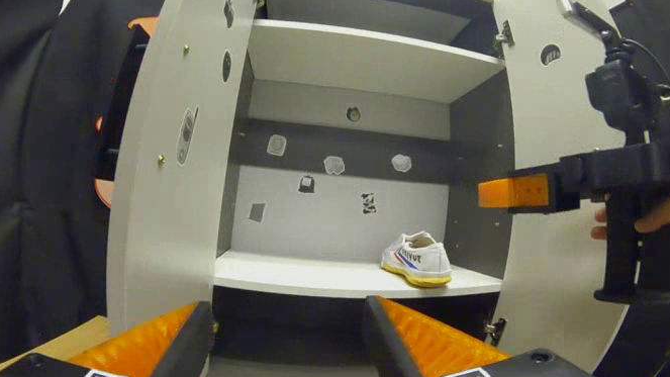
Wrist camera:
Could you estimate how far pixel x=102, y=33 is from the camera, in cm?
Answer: Maybe 82.7 cm.
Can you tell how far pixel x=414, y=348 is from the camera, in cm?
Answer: 10.7 cm from the camera.
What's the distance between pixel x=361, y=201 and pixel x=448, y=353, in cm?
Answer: About 65.7 cm apart.
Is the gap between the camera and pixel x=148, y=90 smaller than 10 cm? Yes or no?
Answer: no
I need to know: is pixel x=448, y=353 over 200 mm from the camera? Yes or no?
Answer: no
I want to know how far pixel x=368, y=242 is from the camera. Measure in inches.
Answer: About 30.2 in.
